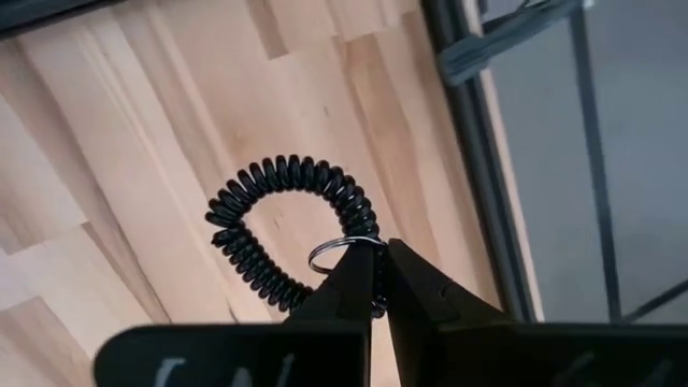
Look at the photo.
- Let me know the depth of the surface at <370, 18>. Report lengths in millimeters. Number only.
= 226
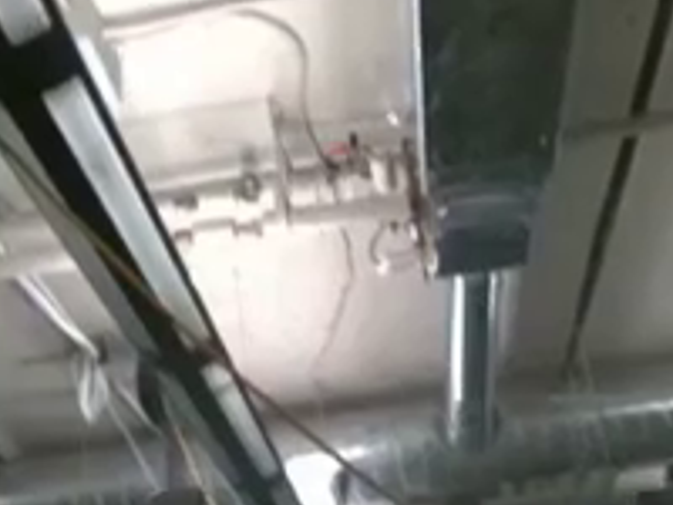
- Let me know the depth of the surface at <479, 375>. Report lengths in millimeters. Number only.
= 4219
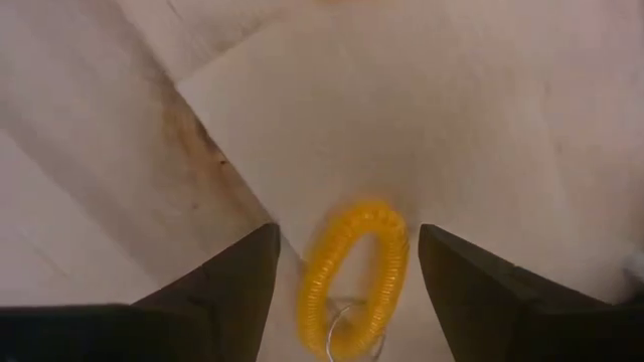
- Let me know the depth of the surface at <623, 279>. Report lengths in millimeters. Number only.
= 135
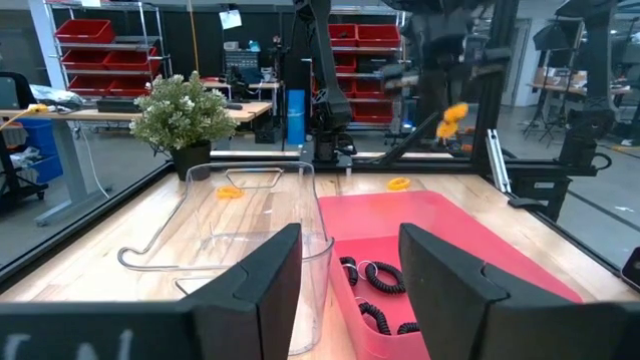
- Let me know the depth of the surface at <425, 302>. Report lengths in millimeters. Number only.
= 85
